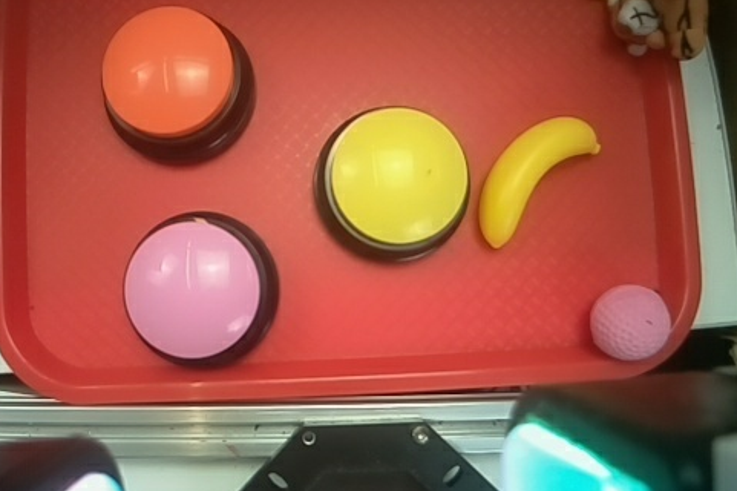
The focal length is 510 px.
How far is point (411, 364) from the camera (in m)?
0.286
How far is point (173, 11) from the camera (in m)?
0.260
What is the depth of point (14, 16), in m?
0.290
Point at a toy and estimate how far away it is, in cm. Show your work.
Location: (529, 175)
Edge pixels: (479, 221), (582, 120)
Size in the image = √((582 − 479)² + (221 − 120)²) = 144 px
Actual size ≈ 8.4 cm
Depth = focal length × actual size / size in the image = 510 × 8.4 / 144 = 29.8 cm
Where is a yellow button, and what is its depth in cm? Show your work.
Location: (399, 178)
Edge pixels: (327, 176), (468, 176)
Size in the image = 468 − 327 = 141 px
Actual size ≈ 7.4 cm
Depth = focal length × actual size / size in the image = 510 × 7.4 / 141 = 26.8 cm
